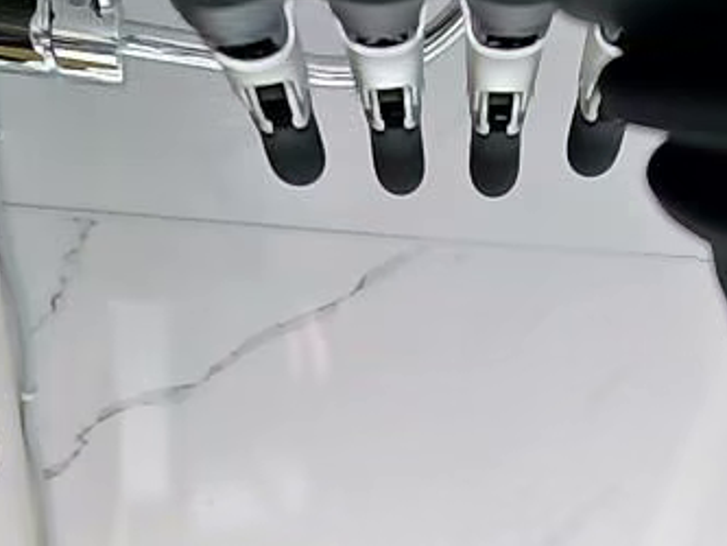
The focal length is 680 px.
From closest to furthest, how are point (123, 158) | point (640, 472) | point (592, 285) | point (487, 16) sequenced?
point (487, 16), point (123, 158), point (592, 285), point (640, 472)

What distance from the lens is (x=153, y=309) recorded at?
565mm

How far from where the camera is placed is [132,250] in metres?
0.545

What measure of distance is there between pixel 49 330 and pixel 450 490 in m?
0.389

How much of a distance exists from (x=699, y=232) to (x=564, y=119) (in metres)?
0.508

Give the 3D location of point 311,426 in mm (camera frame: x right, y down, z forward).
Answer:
(-50, 143, 633)

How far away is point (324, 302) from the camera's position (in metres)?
0.586

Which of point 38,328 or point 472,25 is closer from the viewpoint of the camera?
point 472,25

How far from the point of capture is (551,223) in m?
0.588

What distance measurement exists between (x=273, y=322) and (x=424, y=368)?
0.142 meters

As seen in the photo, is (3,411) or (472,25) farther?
(3,411)

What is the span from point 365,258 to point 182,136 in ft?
0.520

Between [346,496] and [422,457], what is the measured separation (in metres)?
0.084

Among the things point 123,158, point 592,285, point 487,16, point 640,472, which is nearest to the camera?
point 487,16

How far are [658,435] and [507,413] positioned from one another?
0.198 m

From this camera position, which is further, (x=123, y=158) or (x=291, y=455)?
(x=291, y=455)

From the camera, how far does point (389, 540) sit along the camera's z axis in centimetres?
70.6

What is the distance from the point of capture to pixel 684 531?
0.788 m

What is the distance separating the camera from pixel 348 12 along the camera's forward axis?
3.92 inches

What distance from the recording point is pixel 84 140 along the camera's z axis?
511 millimetres

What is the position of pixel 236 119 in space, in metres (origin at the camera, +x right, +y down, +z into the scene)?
(-0.087, -0.106, 0.520)

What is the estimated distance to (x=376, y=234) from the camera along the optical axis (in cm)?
56.9

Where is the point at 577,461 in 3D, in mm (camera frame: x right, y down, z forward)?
(232, 210, 708)
